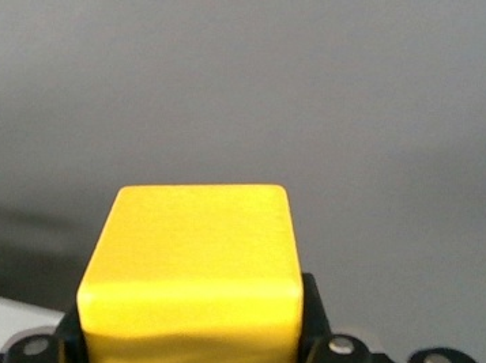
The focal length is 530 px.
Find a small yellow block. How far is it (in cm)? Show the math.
Pixel: (189, 295)
Edges: (81, 314), (300, 314)
Size in the image = 300 − 81 = 219 px
True size ≈ 4.7 cm
Distance = focal length × true size ÷ size in the image = 530 × 4.7 ÷ 219 = 11.4 cm
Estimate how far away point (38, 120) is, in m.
0.449
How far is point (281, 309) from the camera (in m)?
0.112
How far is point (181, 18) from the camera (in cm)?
42.7
